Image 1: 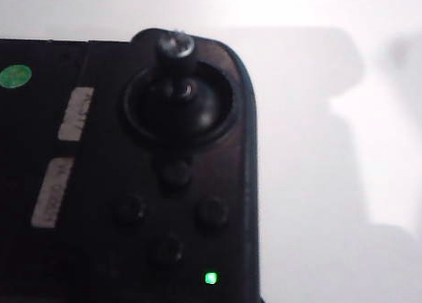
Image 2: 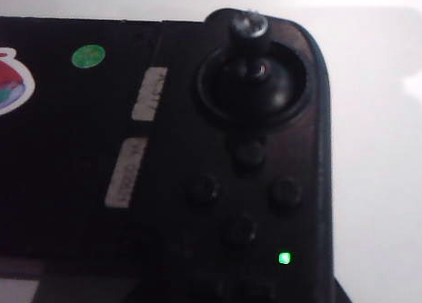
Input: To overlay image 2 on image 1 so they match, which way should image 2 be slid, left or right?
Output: Left.
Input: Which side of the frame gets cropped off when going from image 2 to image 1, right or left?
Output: Left.
